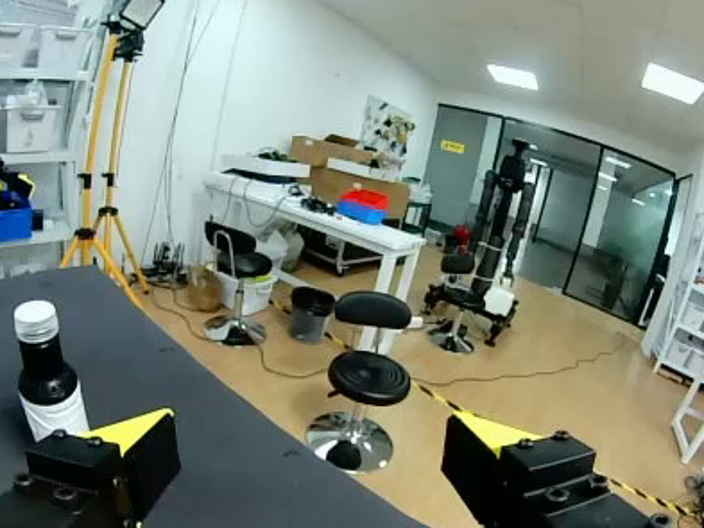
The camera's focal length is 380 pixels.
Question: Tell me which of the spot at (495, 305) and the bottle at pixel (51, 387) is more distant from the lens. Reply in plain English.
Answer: The spot at (495, 305) sits farther back.

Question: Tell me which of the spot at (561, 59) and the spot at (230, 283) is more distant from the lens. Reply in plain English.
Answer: The spot at (561, 59) sits farther back.

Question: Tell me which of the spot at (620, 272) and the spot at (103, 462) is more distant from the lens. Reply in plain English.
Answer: The spot at (620, 272) sits farther back.

